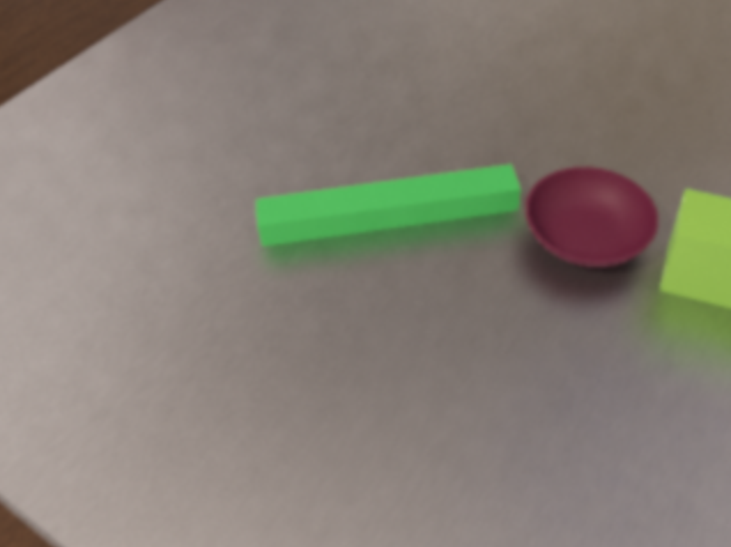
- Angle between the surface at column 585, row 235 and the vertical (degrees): 90
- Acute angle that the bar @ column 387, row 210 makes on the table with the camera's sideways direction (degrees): 7
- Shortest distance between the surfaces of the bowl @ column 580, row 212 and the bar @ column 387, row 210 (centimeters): 0.9
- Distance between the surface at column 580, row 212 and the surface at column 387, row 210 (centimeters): 16.0
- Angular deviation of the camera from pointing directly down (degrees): 39
